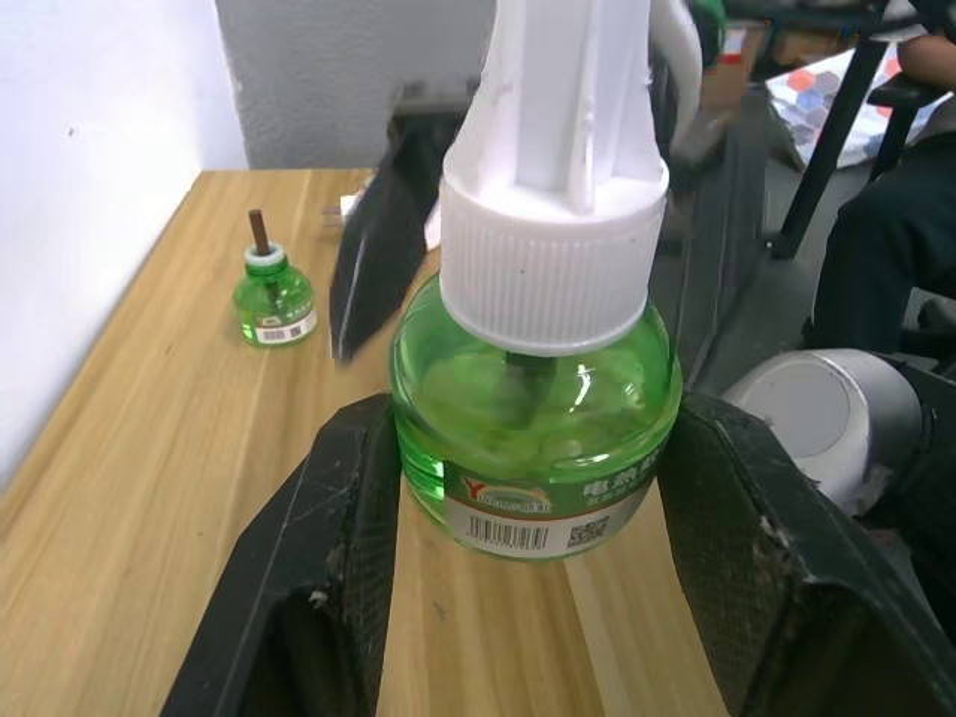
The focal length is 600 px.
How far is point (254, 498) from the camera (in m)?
0.247
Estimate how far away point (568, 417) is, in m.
0.074
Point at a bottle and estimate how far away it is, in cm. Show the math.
Position in the image: (274, 295)
Endpoints: (258, 211), (281, 344)
Size in pixels = √((281 − 258)² + (344 − 211)²) = 135 px
Actual size ≈ 7.1 cm
Distance = focal length × actual size / size in pixels = 600 × 7.1 / 135 = 31.6 cm
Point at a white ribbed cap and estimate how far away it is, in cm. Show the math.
Position in the image: (556, 172)
Endpoints: (457, 140), (665, 193)
Size in pixels = √((665 − 457)² + (193 − 140)²) = 215 px
Actual size ≈ 2.3 cm
Distance = focal length × actual size / size in pixels = 600 × 2.3 / 215 = 6.4 cm
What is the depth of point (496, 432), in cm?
7.5
